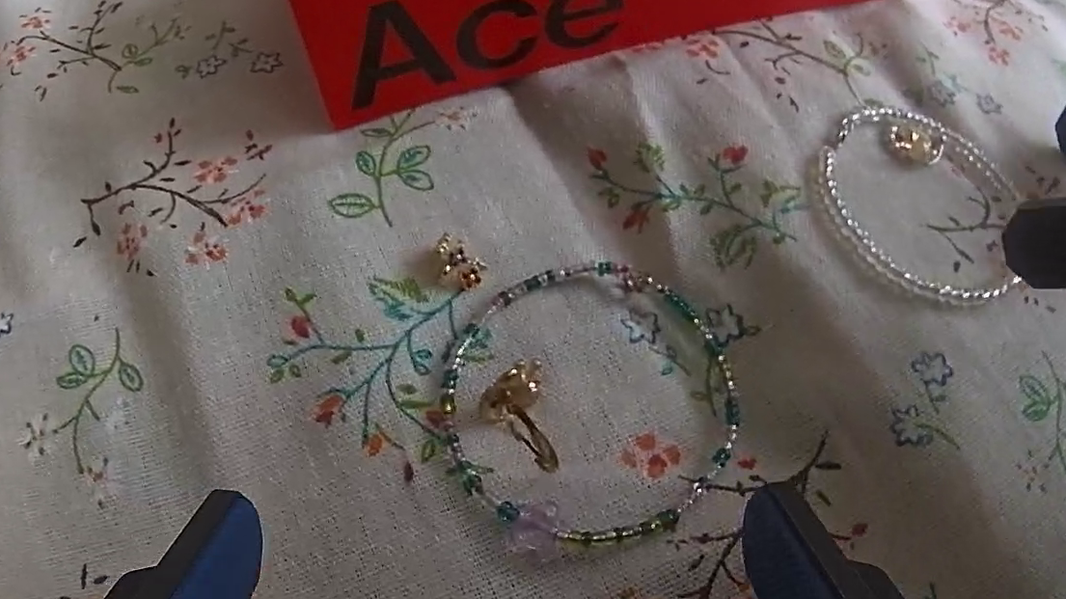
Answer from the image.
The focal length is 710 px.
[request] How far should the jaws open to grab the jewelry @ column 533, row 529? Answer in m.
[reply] 0.060 m
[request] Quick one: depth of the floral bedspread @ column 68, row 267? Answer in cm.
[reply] 15.5 cm
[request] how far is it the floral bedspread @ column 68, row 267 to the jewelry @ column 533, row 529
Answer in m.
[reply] 0.129 m
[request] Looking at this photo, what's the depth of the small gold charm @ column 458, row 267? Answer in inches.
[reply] 6.1 in
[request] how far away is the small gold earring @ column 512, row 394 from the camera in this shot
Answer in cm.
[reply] 14.1 cm
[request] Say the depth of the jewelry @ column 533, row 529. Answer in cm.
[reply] 12.6 cm
